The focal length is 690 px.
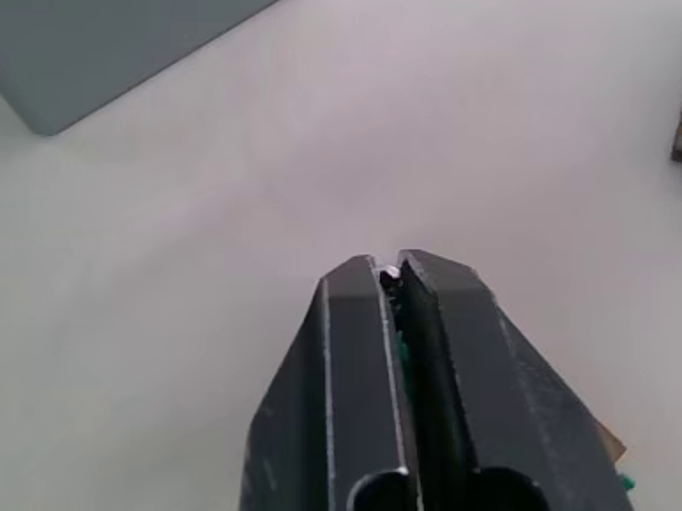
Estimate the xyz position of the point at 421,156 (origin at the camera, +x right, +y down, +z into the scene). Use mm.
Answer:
(17, -21, 143)

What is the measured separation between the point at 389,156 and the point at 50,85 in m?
0.071

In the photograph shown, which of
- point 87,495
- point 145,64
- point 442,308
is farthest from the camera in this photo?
point 145,64

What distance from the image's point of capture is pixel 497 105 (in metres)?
0.148

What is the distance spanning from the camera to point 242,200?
141 mm

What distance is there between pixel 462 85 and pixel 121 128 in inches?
2.98

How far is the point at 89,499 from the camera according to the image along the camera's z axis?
116 millimetres

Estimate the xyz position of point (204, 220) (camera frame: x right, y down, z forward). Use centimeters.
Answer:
(-2.8, -0.7, 14.0)

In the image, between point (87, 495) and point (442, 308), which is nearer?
point (442, 308)

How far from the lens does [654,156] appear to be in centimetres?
14.3

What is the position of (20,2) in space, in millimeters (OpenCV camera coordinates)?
(-57, -45, 120)

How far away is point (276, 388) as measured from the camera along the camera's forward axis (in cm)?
7.2

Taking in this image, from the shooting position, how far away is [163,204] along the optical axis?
142 millimetres

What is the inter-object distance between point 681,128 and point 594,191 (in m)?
0.023

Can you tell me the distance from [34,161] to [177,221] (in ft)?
0.122

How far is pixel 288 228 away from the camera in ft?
0.449

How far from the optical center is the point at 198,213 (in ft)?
0.460

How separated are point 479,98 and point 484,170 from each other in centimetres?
1.8

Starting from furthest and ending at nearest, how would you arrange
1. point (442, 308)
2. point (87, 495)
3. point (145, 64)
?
1. point (145, 64)
2. point (87, 495)
3. point (442, 308)

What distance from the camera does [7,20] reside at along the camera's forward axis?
0.122 meters

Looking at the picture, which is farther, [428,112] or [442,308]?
[428,112]

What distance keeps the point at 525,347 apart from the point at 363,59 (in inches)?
3.93
